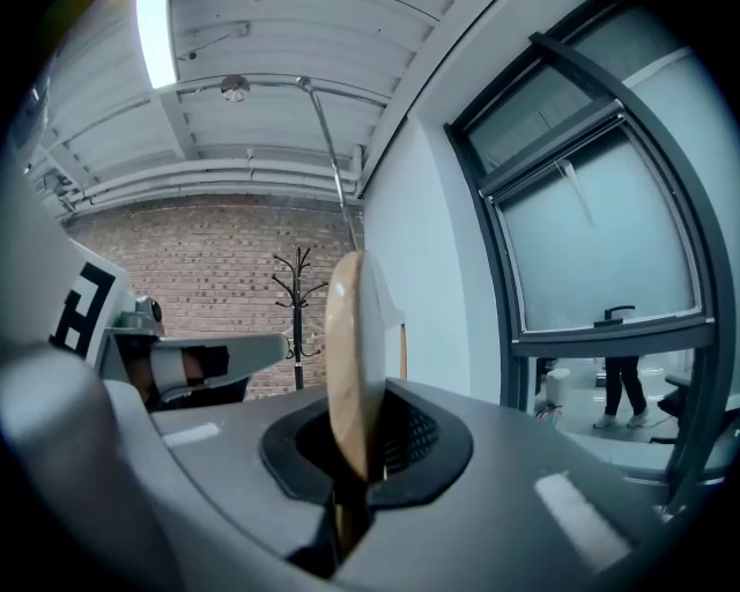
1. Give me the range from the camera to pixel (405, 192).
roughly 1044 mm
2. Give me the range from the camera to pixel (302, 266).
roughly 1122 mm
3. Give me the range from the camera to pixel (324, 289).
roughly 1522 mm
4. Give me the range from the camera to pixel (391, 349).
roughly 1181 mm
